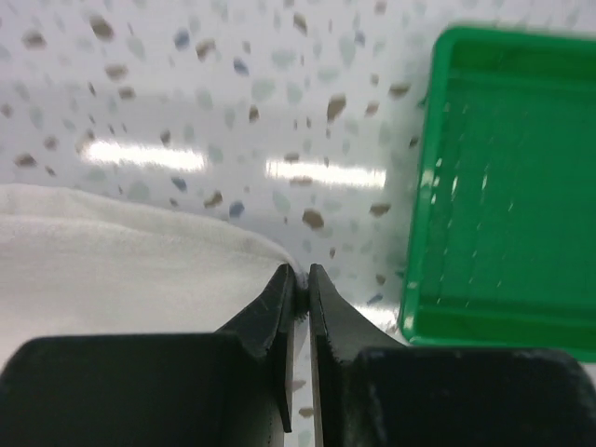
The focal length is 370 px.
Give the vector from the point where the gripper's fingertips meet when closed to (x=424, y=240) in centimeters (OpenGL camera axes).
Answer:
(9.3, 0.9, -13.2)

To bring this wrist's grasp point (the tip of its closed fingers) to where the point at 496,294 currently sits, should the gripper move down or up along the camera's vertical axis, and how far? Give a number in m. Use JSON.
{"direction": "down", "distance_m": 0.044}

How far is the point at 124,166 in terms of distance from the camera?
33.3 cm

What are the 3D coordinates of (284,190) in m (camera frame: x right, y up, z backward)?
(-0.019, 0.035, -0.335)

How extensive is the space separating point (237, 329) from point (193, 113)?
28.9cm

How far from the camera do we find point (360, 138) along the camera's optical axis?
1.085 ft

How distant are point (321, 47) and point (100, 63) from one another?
0.198 metres

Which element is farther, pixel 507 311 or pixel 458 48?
pixel 507 311

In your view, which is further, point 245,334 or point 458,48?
point 458,48

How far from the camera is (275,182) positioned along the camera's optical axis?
33.5 centimetres

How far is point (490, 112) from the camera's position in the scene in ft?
1.072

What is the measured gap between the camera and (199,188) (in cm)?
33.5

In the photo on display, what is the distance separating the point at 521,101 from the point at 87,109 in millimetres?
392

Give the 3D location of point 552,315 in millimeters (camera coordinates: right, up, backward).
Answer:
(233, -81, -342)

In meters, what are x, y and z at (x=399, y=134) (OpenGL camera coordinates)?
(0.085, 0.086, -0.330)

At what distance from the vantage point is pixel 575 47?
0.871ft

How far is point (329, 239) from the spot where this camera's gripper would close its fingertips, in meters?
0.192

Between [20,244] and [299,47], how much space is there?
0.282 m

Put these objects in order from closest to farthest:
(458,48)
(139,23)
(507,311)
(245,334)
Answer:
(245,334)
(458,48)
(139,23)
(507,311)

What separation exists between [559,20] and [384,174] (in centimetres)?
20.5

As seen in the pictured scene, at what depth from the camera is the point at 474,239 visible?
339mm

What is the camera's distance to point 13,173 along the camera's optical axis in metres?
0.333

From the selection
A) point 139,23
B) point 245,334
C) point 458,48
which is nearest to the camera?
point 245,334

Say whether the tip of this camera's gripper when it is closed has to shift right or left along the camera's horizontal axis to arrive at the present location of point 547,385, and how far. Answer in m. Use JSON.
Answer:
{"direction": "right", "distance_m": 0.022}

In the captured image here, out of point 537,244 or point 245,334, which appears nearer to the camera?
point 245,334

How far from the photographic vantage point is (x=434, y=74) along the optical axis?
0.876ft

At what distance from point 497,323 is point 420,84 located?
0.226m
